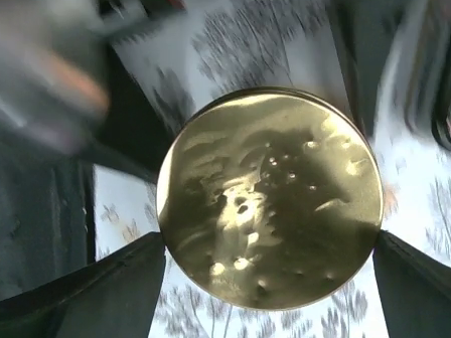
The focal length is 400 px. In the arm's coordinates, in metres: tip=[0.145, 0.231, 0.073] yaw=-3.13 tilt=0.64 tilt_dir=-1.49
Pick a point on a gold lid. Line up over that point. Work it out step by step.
Gold lid: pixel (269, 191)
Spot straight below the gripper: (269, 241)
Offset right in the picture ~ 0.000 m
Offset up in the picture ~ 0.021 m
Picture right, in the arm's axes = (cos(yaw), sin(yaw)) = (cos(-3.13), sin(-3.13)) = (-1.000, -0.012)
Picture up, in the arm's axes = (-sin(yaw), cos(yaw)) = (0.012, -1.000)
Move = offset right * picture right + offset up * picture up = 0.000 * (-1.000, -0.012) + 0.021 * (0.012, -1.000) = (0.000, -0.021) m
Goal = tip + move = (0.145, 0.231) + (0.000, -0.021) = (0.145, 0.210) m
Length of the move = sqrt(0.000**2 + (-0.021)**2) = 0.021 m
Lined up before the move (within 0.02 m)? 0.021 >= 0.02, so no
